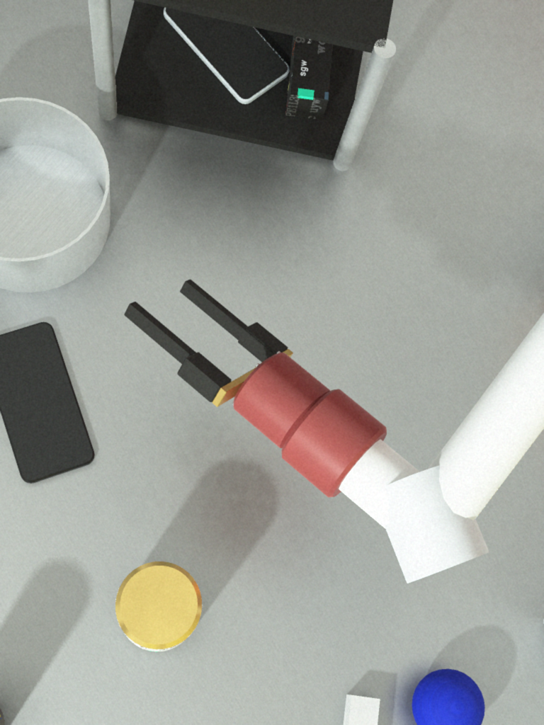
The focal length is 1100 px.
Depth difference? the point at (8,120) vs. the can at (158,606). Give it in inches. 6.4
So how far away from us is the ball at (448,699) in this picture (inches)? 38.9
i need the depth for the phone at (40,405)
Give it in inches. 42.5
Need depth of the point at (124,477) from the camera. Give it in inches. 42.4
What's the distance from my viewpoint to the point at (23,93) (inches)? 46.3
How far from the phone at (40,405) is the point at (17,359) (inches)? 2.1
